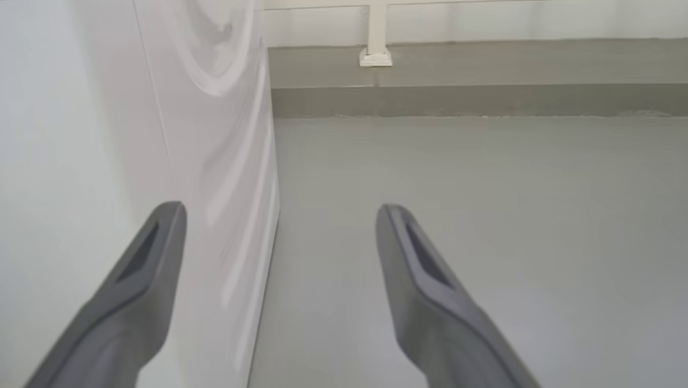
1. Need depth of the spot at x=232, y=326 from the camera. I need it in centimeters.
Approx. 45.3 centimeters
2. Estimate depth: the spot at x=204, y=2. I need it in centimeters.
Approx. 34.4 centimeters
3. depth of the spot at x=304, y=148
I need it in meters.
Approx. 0.963 meters
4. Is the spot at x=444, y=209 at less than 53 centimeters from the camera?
No
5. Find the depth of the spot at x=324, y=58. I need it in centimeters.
Approx. 116.6 centimeters
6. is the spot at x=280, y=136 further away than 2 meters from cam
No
